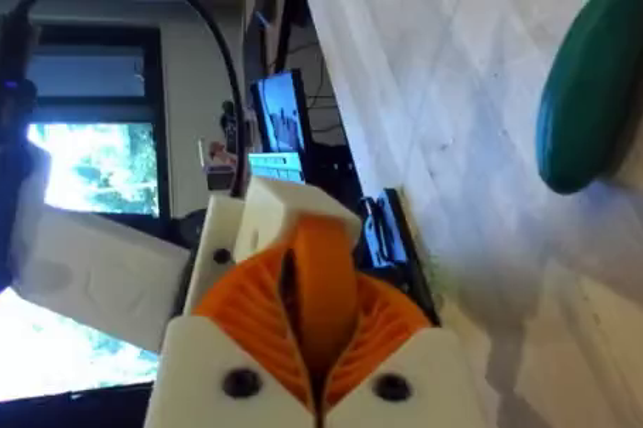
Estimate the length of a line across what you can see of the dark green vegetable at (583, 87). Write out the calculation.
Physical size ≈ 4.0 cm
Endpoints: (548, 74), (638, 108)
Size in the image = √((638 - 548)² + (108 - 74)²) = 96 px
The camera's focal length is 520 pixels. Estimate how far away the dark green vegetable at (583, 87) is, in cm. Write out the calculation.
Depth = focal length · physical size / size in the image = 520 · 4.0 / 96 = 21.7 cm
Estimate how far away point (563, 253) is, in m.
0.268
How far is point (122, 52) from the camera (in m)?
3.027
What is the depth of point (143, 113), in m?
2.943
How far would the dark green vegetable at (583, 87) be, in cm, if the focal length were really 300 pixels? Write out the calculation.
Depth = focal length · physical size / size in the image = 300 · 4.0 / 96 = 12.5 cm
